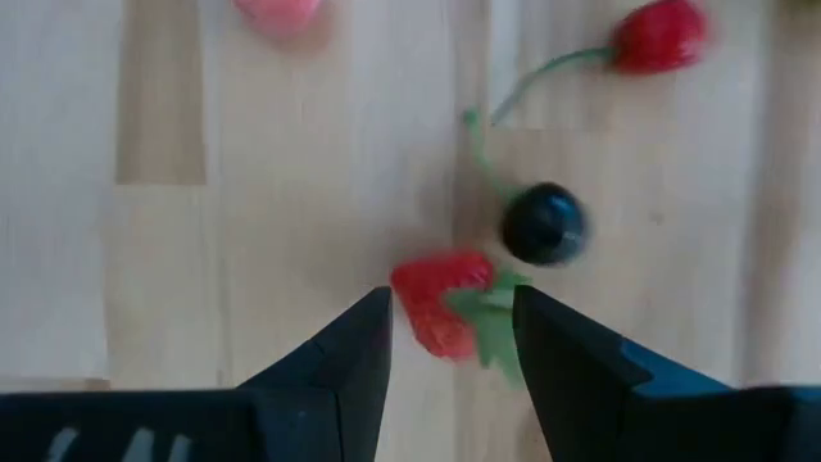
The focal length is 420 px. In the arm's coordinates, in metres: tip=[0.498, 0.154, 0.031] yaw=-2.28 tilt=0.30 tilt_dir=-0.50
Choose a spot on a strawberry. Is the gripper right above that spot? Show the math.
Strawberry: at (441, 302)
Going straight down, the gripper lands at: (456, 298)
Gap right in the image ≈ -0.004 m
Gap up in the image ≈ 0.000 m
Image right, in the arm's axes = (cos(yaw), sin(yaw)) = (cos(-2.28), sin(-2.28)) = (-0.651, -0.759)
Image up, in the arm's axes = (-sin(yaw), cos(yaw)) = (0.759, -0.651)
Move = gap right * image right + gap up * image up = -0.004 * (-0.651, -0.759) + 0.000 * (0.759, -0.651) = (0.003, 0.003) m
New position = tip + move = (0.498, 0.154) + (0.003, 0.003) = (0.501, 0.157) m
Length of the move = sqrt(0.003^2 + 0.003^2) = 0.004 m
Lined up (within 0.02 m)? 0.004 < 0.02, so yes
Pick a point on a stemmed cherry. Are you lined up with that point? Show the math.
Stemmed cherry: at (658, 36)
Going straight down, the gripper lands at: (456, 298)
Gap right in the image ≈ 0.054 m
Gap up in the image ≈ 0.072 m
Image right, in the arm's axes = (cos(yaw), sin(yaw)) = (cos(-2.28), sin(-2.28)) = (-0.651, -0.759)
Image up, in the arm's axes = (-sin(yaw), cos(yaw)) = (0.759, -0.651)
Move = gap right * image right + gap up * image up = 0.054 * (-0.651, -0.759) + 0.072 * (0.759, -0.651) = (0.019, -0.088) m
New position = tip + move = (0.498, 0.154) + (0.019, -0.088) = (0.517, 0.066) m
Length of the move = sqrt(0.019^2 + (-0.088)^2) = 0.090 m
Lined up (within 0.02 m)? 0.090 >= 0.02, so no
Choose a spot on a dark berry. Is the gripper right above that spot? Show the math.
Dark berry: at (543, 223)
Going straight down, the gripper lands at: (456, 298)
Gap right in the image ≈ 0.024 m
Gap up in the image ≈ 0.021 m
Image right, in the arm's axes = (cos(yaw), sin(yaw)) = (cos(-2.28), sin(-2.28)) = (-0.651, -0.759)
Image up, in the arm's axes = (-sin(yaw), cos(yaw)) = (0.759, -0.651)
Move = gap right * image right + gap up * image up = 0.024 * (-0.651, -0.759) + 0.021 * (0.759, -0.651) = (0.000, -0.032) m
New position = tip + move = (0.498, 0.154) + (0.000, -0.032) = (0.498, 0.122) m
Length of the move = sqrt(0.000^2 + (-0.032)^2) = 0.032 m
Lined up (within 0.02 m)? 0.032 >= 0.02, so no
